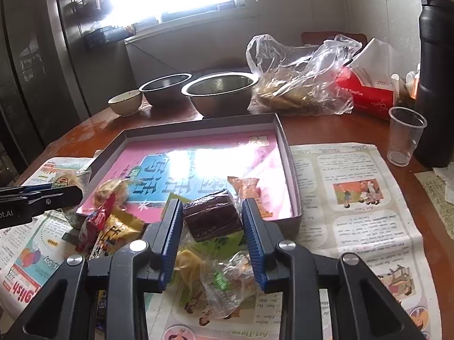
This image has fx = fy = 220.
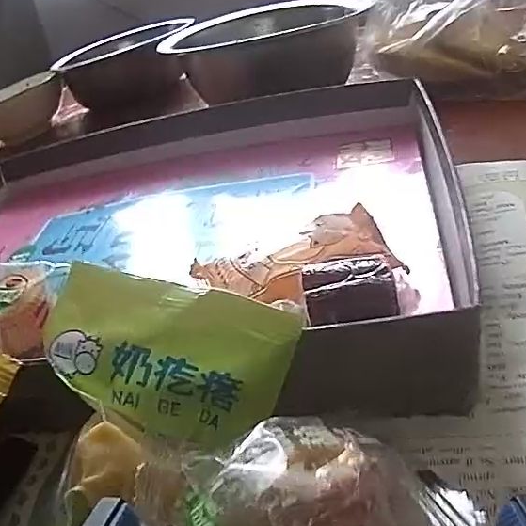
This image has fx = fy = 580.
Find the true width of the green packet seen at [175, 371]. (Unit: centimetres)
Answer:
4.3
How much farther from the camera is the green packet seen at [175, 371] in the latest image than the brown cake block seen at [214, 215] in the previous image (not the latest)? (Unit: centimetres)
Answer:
3.9
